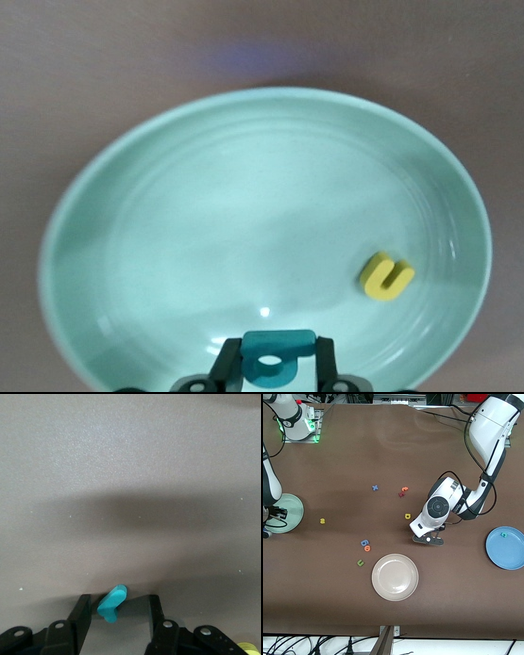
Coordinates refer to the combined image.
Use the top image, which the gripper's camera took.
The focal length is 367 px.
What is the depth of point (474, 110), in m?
0.160
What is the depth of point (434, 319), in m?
0.199
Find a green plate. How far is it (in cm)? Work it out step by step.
Location: (141, 236)
Opposite edges: (42, 243), (491, 243)
Span in pixels = 491 − 42 = 449 px
Real span ≈ 18.3 cm
Distance = focal length × real span / span in pixels = 367 × 18.3 / 449 = 15.0 cm
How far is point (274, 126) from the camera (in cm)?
14.3
